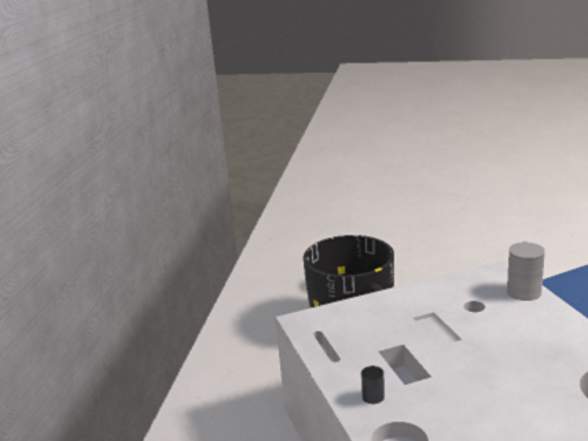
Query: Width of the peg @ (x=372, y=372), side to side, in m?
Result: 0.013
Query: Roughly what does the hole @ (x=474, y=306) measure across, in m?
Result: 0.015
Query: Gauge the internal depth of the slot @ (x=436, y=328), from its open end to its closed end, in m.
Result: 0.003
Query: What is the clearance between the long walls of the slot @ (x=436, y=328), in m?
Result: 0.017
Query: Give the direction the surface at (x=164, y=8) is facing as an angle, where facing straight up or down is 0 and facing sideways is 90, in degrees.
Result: 90
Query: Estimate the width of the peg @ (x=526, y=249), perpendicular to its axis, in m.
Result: 0.024
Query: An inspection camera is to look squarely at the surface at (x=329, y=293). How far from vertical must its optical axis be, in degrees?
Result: 88
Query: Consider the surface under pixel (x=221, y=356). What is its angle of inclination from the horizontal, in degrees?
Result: 0
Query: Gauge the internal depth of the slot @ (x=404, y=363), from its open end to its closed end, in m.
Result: 0.017
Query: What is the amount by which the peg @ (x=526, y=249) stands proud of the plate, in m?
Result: 0.034
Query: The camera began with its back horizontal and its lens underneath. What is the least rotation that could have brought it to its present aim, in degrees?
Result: 66
